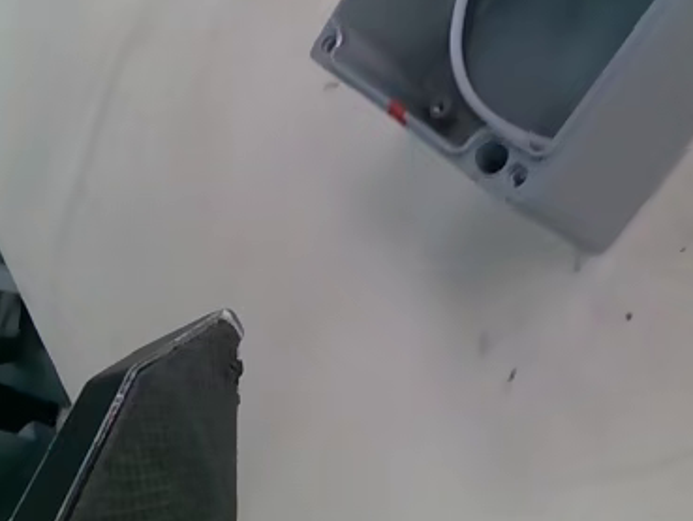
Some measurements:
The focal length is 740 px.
Now find how far the surface at (x=630, y=412) is from the surface at (x=98, y=145). Report lengths in m.

0.208 m

Distance, the surface at (x=385, y=98) to the surface at (x=128, y=153), in m?

0.135 m

Would you say the surface at (x=98, y=145) sits under 0.15 m away from the camera?

Nope

